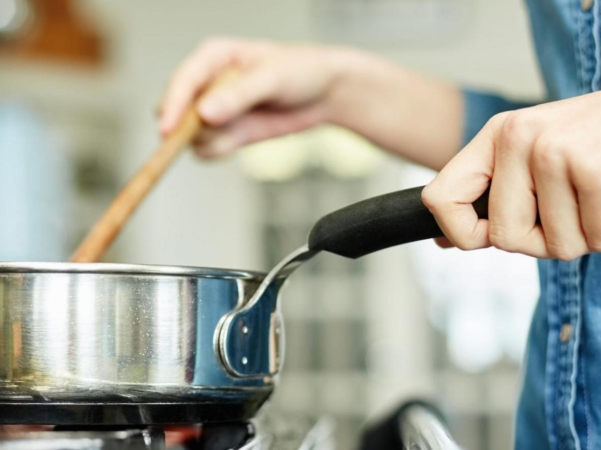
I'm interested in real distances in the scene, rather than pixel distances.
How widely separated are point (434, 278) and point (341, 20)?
3.60ft

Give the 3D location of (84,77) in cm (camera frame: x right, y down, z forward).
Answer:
(-78, -53, 338)

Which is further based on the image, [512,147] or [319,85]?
[319,85]

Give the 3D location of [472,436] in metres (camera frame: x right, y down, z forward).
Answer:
(0.67, 0.83, 3.75)

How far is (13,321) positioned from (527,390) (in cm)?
37

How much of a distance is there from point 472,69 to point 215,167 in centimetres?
108

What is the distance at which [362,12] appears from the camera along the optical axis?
379 cm

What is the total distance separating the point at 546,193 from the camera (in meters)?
0.41

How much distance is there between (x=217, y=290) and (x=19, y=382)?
11 centimetres

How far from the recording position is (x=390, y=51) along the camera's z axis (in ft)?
12.4

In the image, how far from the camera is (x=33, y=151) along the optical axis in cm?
289

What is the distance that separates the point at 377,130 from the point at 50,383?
0.44 metres

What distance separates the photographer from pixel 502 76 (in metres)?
3.77

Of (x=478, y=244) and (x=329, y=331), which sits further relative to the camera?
(x=329, y=331)

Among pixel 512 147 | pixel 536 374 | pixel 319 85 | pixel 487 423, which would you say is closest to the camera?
pixel 512 147

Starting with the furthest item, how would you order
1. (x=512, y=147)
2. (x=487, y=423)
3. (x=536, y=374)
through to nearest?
(x=487, y=423) > (x=536, y=374) > (x=512, y=147)

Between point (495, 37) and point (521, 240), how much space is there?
3.50 meters

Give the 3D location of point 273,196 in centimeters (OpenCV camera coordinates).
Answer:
(-11, -12, 390)

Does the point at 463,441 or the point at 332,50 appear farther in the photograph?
the point at 463,441

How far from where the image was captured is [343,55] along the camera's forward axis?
804mm

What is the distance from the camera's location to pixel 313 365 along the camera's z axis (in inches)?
150

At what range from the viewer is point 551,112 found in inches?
16.3

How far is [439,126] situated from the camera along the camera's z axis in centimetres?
80
